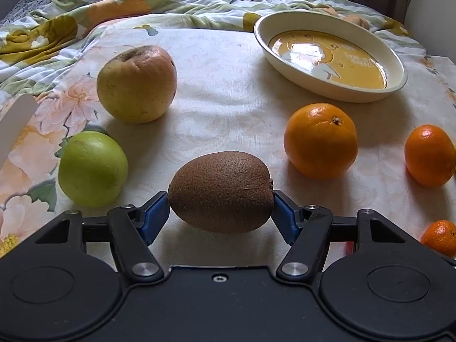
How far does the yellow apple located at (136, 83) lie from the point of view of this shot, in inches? 7.0 in
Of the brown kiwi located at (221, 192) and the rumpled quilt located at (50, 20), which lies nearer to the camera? the brown kiwi
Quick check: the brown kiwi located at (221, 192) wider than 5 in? no
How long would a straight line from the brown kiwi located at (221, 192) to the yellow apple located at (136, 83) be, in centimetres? 10.8 cm
